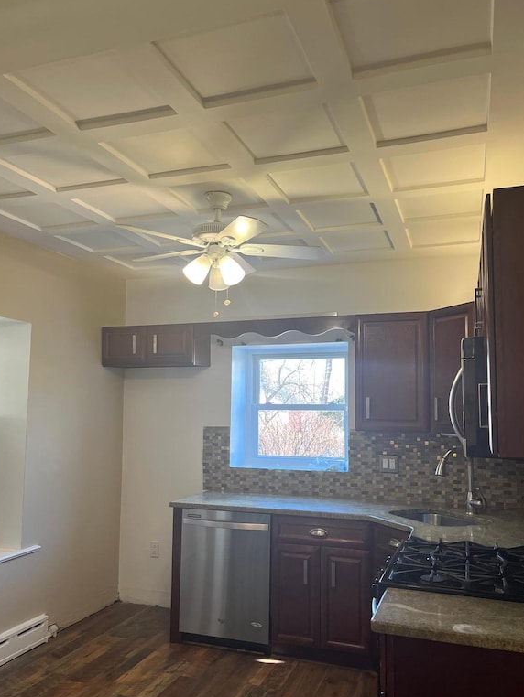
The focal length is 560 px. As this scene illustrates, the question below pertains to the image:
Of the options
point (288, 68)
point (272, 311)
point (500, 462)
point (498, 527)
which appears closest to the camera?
point (288, 68)

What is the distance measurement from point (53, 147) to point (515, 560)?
101 inches

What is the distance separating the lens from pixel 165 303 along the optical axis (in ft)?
15.1

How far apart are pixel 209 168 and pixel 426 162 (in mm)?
981

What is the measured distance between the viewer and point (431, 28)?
1.68 metres

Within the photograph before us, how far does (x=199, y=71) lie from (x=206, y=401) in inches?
113

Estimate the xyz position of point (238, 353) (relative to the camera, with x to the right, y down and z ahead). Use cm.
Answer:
(-19, 4, 447)

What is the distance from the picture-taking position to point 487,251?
5.67ft

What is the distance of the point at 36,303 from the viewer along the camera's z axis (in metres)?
3.79

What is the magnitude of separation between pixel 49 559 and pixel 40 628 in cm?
43

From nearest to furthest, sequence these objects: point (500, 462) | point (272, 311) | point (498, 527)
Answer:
point (498, 527) → point (500, 462) → point (272, 311)

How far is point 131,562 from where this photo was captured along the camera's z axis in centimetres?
449

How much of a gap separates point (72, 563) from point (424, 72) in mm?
3777

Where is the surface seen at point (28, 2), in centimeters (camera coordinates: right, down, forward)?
(-64, -95, 156)

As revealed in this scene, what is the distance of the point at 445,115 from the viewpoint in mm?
2152

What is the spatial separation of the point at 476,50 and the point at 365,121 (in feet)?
1.59

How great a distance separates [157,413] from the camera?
4.56 metres

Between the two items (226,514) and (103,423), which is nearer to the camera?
(226,514)

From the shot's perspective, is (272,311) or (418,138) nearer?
(418,138)

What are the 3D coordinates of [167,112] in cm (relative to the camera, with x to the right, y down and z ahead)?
(-35, -87, 211)

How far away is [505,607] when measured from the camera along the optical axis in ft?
5.64

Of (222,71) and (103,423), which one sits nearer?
(222,71)

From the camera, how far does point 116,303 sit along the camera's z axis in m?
4.64
